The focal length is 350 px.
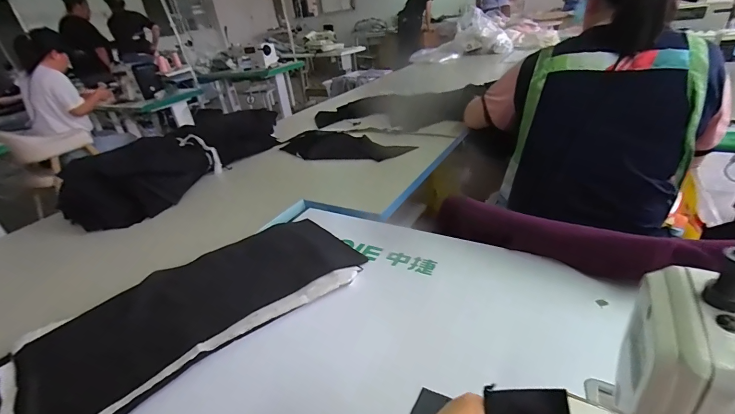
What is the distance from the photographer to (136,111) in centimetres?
233.0

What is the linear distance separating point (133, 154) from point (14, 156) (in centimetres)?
173.7

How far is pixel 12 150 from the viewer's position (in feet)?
6.268

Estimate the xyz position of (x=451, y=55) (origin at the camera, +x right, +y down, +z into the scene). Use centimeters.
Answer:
(58.6, -105.0, 245.2)

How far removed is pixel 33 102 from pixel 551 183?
106.25 inches

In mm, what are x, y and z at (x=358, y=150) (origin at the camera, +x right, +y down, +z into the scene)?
(-27, -174, 1077)

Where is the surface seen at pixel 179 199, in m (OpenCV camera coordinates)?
(-0.491, -0.021, 0.918)

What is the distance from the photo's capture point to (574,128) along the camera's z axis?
2.439ft

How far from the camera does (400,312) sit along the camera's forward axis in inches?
19.10

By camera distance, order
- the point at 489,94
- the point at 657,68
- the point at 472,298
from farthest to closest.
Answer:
the point at 489,94 > the point at 657,68 > the point at 472,298

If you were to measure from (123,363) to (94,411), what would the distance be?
0.055m

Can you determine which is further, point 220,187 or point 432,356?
point 220,187

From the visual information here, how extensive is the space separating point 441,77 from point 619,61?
1882 mm

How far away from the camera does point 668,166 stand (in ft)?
2.329

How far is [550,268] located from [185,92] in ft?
8.797

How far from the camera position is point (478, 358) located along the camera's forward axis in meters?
0.426

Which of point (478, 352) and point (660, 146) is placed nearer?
point (478, 352)

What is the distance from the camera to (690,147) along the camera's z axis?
67.6cm

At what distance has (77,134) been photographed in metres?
2.182

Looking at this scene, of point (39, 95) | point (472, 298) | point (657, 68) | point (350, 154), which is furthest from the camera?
point (39, 95)

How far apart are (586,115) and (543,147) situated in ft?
0.328

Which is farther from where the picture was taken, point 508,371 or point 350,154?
point 350,154

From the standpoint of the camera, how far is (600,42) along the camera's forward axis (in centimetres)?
70.8
